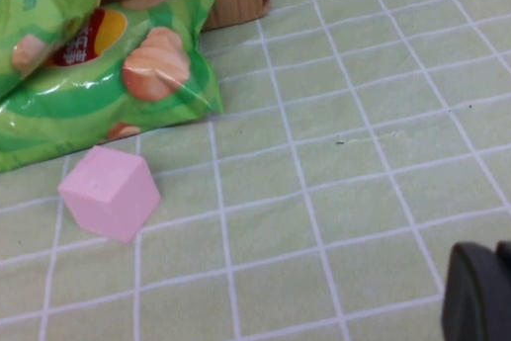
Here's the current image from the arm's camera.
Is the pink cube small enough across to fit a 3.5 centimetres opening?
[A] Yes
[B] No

B

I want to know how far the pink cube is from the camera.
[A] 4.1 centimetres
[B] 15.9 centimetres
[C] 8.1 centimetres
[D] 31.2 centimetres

D

